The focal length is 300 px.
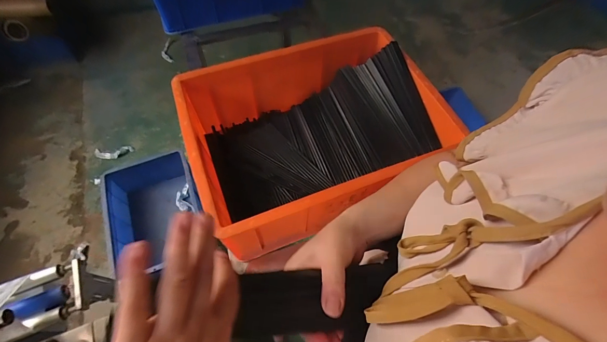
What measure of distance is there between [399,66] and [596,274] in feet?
1.77

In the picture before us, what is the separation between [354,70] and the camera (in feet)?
2.12

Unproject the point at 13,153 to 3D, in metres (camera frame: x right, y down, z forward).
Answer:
(-1.511, -0.091, 1.554)

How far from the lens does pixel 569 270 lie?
0.17 metres

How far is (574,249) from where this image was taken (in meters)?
0.17

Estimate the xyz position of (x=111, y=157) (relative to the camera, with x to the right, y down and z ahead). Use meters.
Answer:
(-1.026, -0.073, 1.590)

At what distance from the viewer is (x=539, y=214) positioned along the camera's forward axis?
0.628 feet

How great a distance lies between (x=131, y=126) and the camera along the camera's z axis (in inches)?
68.32

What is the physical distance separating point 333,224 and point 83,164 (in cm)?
172.3

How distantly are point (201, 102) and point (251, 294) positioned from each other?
48.8 centimetres

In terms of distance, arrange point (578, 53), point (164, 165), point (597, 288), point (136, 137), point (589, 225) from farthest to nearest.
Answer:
point (136, 137), point (164, 165), point (578, 53), point (589, 225), point (597, 288)

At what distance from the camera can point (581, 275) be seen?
16.0 cm

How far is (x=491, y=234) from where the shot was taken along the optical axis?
0.655 ft

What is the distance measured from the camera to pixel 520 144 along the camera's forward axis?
0.853ft

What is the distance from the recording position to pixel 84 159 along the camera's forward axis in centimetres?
158.4

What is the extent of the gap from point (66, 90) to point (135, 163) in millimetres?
952

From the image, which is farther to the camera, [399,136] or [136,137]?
[136,137]

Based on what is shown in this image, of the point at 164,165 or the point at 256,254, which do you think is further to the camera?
the point at 164,165

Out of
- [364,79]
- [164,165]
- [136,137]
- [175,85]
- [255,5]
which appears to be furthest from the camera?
[136,137]

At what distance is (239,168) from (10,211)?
1.53 metres

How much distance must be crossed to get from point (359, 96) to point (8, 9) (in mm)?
2121

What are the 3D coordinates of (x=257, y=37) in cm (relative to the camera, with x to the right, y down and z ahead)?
(-16.3, -47.3, 105.9)

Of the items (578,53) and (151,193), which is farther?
(151,193)
